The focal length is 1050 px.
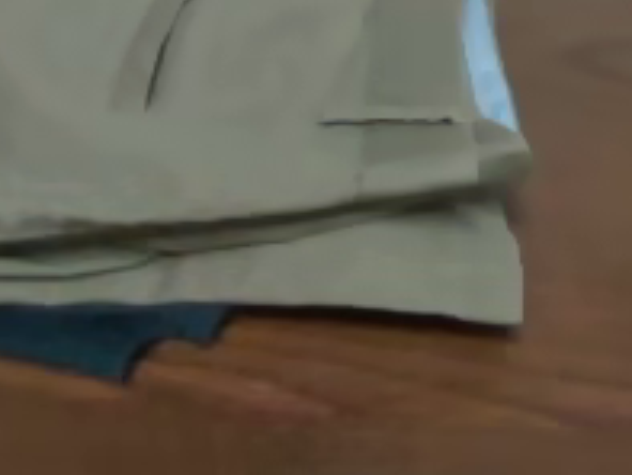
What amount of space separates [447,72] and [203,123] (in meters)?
0.094

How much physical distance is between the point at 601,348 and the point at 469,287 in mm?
51

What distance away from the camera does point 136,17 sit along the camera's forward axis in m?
0.384

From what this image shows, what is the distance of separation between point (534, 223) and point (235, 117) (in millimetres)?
128

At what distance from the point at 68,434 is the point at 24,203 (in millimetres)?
71

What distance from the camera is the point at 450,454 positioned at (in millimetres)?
316

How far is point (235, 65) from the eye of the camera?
36.9cm

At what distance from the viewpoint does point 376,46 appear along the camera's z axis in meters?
0.388

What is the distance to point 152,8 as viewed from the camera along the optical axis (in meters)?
0.389

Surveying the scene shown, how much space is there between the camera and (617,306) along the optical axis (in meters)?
0.365

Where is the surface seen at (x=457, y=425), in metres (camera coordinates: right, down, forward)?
(0.044, 0.057, 0.325)

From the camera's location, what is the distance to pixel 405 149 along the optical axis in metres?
0.340

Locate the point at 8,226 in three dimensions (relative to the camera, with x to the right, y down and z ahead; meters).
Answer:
(-0.093, -0.004, 0.338)

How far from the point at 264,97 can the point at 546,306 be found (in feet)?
0.402

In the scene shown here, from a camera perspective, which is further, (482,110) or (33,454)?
(482,110)

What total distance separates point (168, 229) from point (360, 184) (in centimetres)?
6.2

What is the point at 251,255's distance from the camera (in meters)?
0.350

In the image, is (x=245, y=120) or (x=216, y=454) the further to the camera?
(x=245, y=120)

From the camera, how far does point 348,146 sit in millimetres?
342

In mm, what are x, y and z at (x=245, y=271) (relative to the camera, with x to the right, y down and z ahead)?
(-22, 10, 350)
